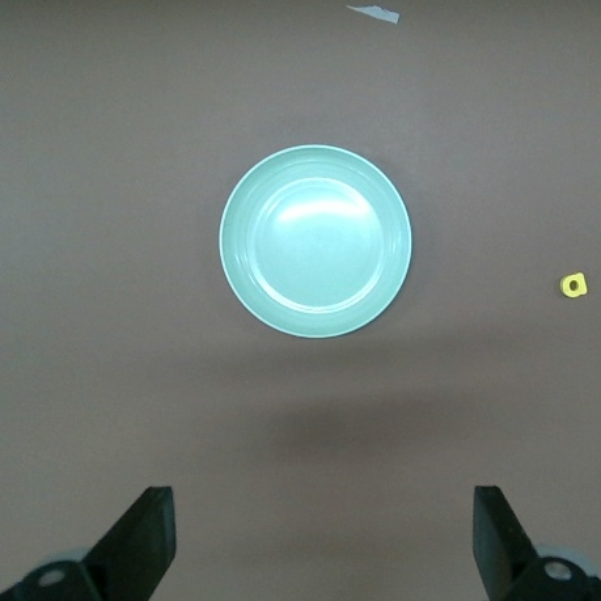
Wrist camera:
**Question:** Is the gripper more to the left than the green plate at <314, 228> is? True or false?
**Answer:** false

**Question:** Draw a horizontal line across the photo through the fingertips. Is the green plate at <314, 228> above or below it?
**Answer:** above

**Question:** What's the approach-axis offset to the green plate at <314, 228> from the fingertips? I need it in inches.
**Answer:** 15.2 inches

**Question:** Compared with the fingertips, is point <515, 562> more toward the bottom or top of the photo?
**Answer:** bottom

